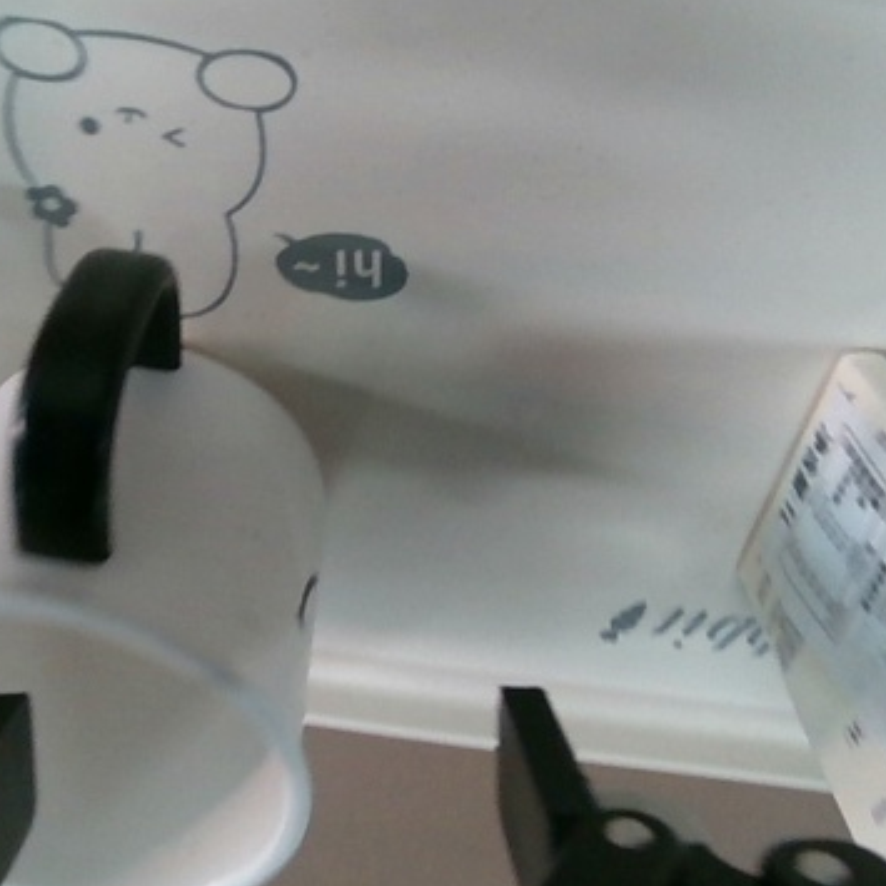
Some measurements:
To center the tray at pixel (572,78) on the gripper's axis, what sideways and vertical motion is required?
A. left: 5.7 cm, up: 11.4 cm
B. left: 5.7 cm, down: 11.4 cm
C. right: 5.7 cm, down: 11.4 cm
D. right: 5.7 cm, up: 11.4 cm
D.
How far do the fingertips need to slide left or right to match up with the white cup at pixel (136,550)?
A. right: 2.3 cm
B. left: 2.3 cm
B.
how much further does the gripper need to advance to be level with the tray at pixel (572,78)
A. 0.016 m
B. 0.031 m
B.
